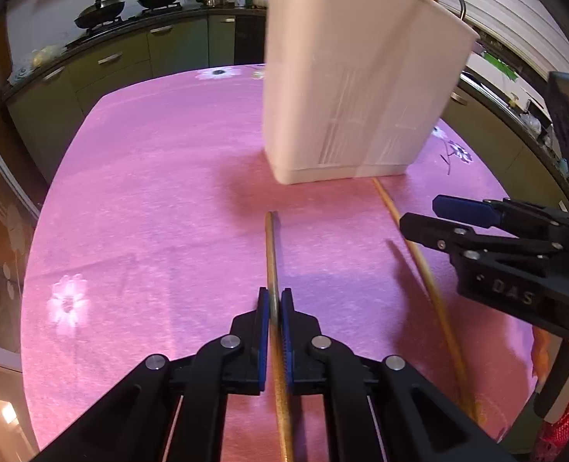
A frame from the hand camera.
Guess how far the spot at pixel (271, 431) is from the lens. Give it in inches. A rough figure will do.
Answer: About 3in
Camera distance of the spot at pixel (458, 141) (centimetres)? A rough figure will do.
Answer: About 30cm
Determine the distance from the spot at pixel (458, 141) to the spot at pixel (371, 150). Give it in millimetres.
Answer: About 273mm
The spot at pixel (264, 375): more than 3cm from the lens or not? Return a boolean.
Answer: True
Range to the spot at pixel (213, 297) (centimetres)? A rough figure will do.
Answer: About 12cm
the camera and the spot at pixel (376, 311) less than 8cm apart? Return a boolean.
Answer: False
